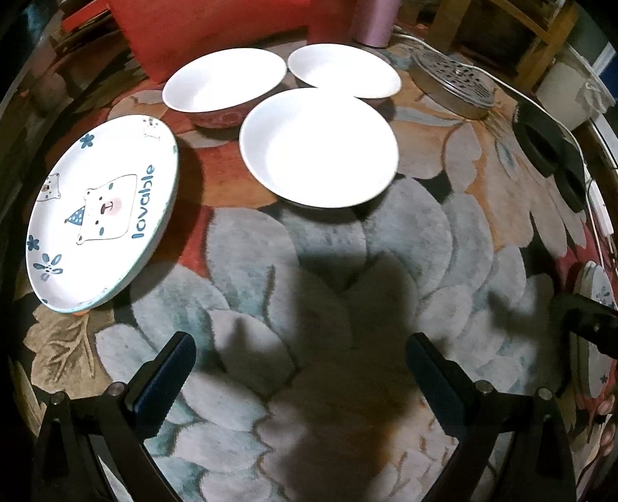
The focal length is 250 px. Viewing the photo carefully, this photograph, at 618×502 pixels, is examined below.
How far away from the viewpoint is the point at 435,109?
260mm

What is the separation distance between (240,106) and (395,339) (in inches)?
8.24

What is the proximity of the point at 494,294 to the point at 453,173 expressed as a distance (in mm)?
128

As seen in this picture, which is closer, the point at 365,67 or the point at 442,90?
the point at 365,67

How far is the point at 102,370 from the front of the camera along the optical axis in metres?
0.135

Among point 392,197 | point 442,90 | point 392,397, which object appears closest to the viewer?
point 392,397

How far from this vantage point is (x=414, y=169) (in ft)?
0.718

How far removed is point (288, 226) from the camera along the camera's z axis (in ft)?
0.618

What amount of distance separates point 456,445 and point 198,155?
34.8 cm

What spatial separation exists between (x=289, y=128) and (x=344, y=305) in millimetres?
142

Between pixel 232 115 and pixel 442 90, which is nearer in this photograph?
pixel 232 115

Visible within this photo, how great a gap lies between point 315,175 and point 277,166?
0.029 meters

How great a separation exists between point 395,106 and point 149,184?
0.897 feet

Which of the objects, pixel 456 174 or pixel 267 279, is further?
pixel 456 174

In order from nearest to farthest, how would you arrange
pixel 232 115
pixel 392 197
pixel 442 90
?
pixel 232 115, pixel 392 197, pixel 442 90

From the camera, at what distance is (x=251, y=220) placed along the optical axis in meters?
0.187

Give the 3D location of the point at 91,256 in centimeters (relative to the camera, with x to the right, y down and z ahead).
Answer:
(-18.8, 0.2, 15.8)

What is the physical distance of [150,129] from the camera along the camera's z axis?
176 millimetres

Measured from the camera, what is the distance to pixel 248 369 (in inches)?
6.03

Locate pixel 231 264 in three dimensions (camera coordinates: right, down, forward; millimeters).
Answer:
(-56, 10, 175)

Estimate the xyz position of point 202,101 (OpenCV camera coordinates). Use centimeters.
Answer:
(-10.5, -15.2, 20.4)

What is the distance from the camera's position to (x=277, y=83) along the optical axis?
171mm

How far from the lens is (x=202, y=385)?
0.477 ft
